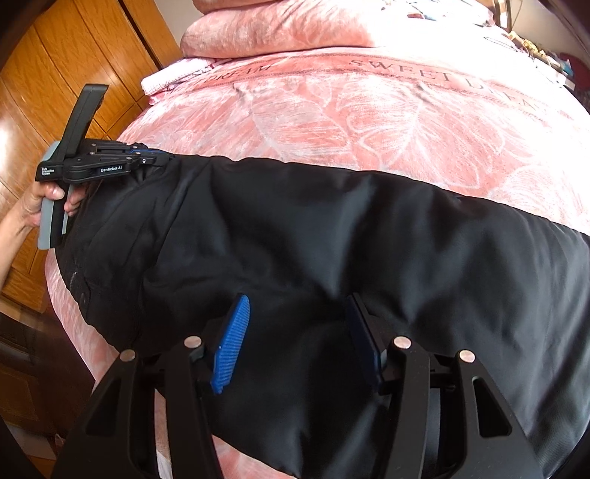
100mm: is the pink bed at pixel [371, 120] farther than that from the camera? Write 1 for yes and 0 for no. 1
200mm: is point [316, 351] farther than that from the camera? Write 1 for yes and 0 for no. 0
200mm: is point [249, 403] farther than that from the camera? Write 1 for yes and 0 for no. 0
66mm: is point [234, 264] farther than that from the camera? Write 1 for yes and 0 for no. 1
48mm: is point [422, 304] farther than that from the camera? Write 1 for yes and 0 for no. 1
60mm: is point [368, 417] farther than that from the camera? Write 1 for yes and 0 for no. 1
